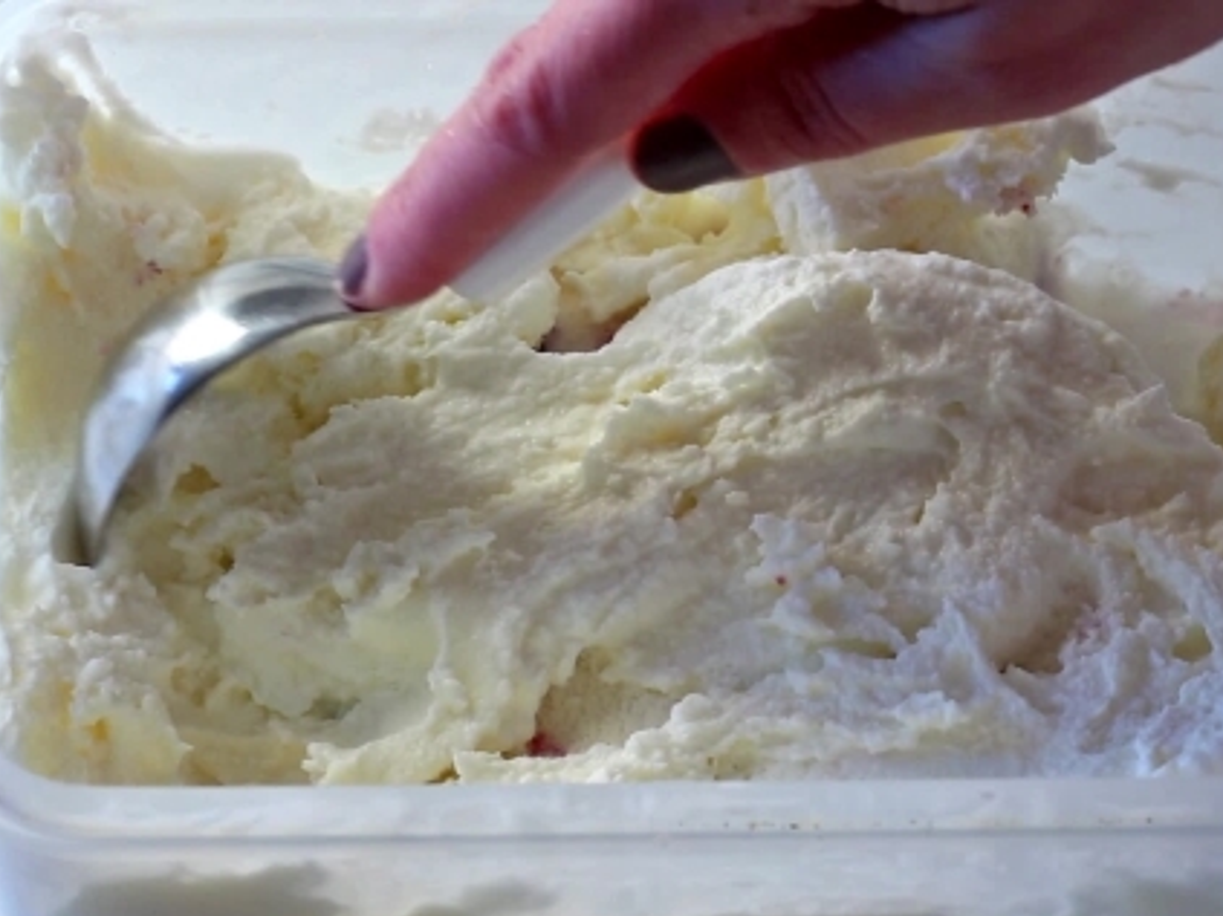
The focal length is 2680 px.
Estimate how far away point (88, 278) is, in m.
0.393
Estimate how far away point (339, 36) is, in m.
0.421
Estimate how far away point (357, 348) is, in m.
0.398
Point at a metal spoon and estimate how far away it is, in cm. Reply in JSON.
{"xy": [267, 319], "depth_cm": 37.5}
